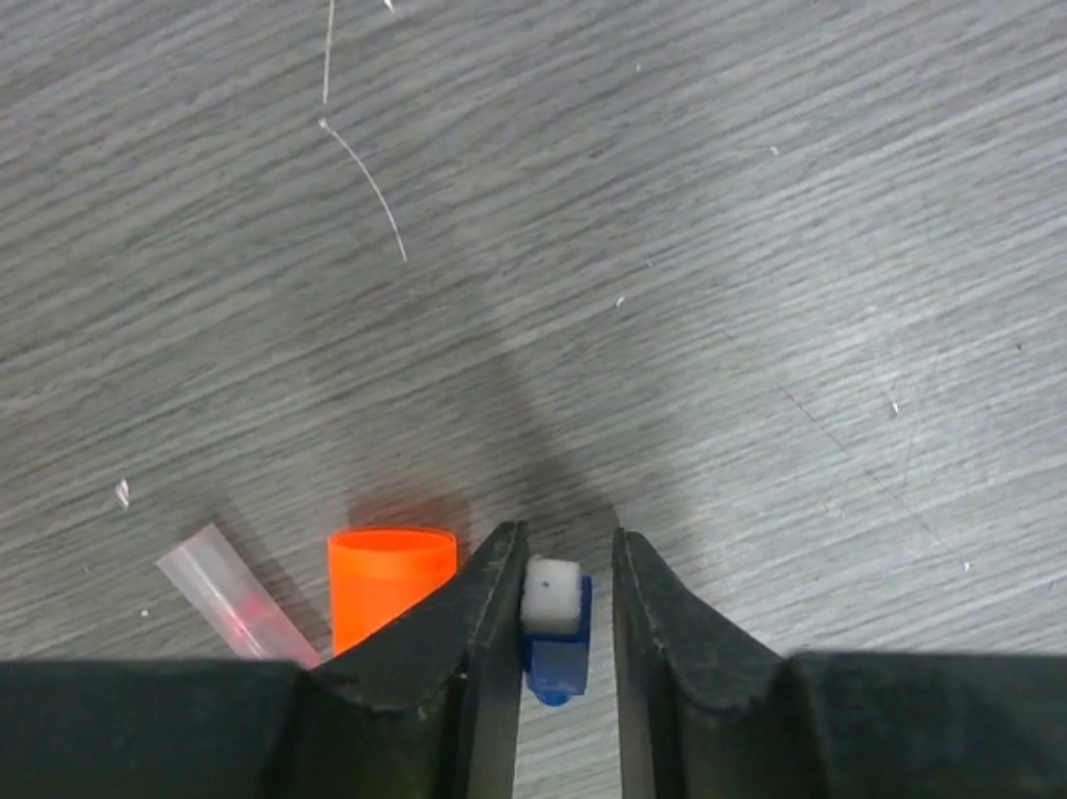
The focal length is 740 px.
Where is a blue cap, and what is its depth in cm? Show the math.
Pixel: (553, 658)
Edge pixels: (523, 640), (589, 640)
Size in the image = 589 - 523 = 66 px
Real size ~ 1.2 cm
Distance from the camera = focal length * real size / size in the image = 740 * 1.2 / 66 = 13.5 cm
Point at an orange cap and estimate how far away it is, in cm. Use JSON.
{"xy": [385, 570], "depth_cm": 14.4}
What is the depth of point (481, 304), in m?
0.14
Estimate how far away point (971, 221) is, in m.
0.14
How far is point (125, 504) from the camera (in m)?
0.16
